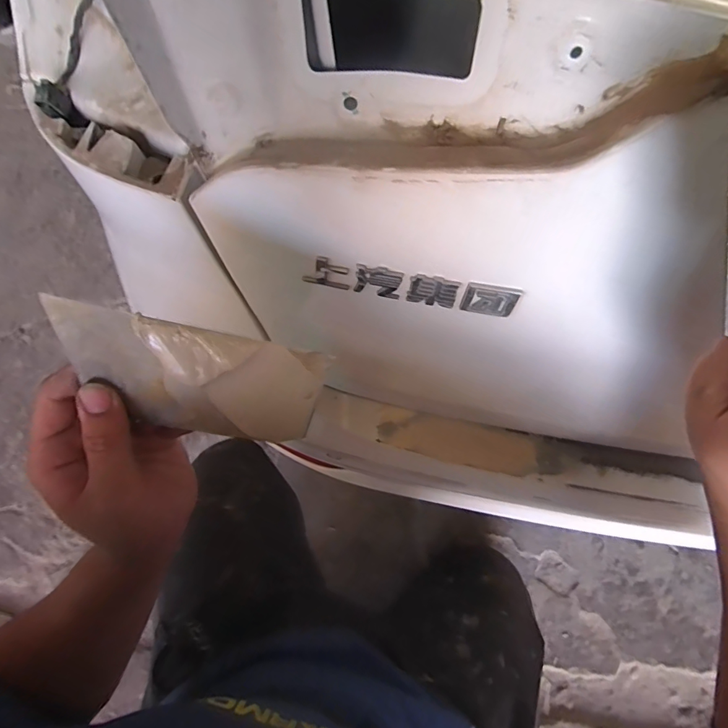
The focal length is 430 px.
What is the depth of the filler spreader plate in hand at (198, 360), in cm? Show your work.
Edge pixels: (41, 303), (326, 366)
Real span: about 16.5 cm
Span in pixels = sqrt((326 - 41)^2 + (366 - 303)^2) = 292 px
Distance = focal length * real span / span in pixels = 430 * 16.5 / 292 = 24.3 cm
